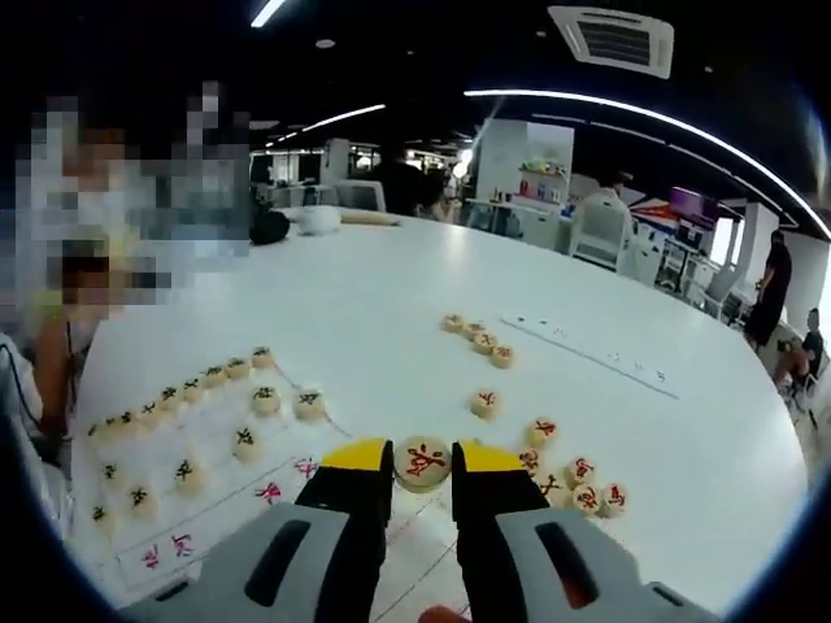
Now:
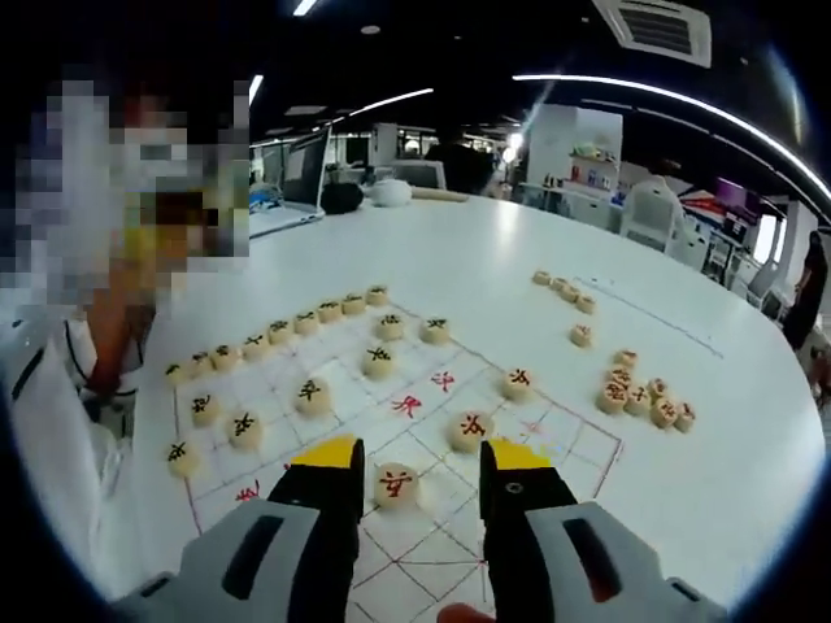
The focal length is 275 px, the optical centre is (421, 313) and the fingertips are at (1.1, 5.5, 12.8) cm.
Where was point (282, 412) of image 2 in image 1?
[167, 488]
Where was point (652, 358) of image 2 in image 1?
[579, 426]
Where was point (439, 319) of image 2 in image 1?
[311, 394]
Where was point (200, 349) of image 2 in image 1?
[111, 412]
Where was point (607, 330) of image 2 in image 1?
[523, 392]
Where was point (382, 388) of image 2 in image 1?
[250, 472]
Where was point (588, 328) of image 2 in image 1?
[496, 395]
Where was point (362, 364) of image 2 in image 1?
[233, 445]
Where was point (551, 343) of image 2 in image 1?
[445, 418]
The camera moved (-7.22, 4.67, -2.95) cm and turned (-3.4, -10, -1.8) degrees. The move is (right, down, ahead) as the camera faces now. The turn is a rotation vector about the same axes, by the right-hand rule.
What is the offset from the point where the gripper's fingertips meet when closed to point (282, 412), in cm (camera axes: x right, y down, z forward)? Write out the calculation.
Same point in image 1: (167, 488)
Lens distortion: too large to triangulate
Estimated depth ≈ 17.2 cm
Right of the camera ≈ -10.1 cm
Down from the camera ≈ 7.2 cm
Offset = (right, down, depth) - fingertips = (-10.1, 7.2, 17.2) - (1.1, 5.5, 12.8) = (-11.2, 1.7, 4.4) cm
If I closed now, would that point be between the fingertips? no
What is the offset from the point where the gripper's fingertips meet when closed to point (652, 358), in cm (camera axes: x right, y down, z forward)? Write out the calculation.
Same point in image 1: (579, 426)
Lens distortion: too large to triangulate
Estimated depth ≈ 21.9 cm
Right of the camera ≈ 25.5 cm
Down from the camera ≈ 5.0 cm
Offset = (right, down, depth) - fingertips = (25.5, 5.0, 21.9) - (1.1, 5.5, 12.8) = (24.4, -0.5, 9.1) cm
If I closed now, would that point be between the fingertips? no
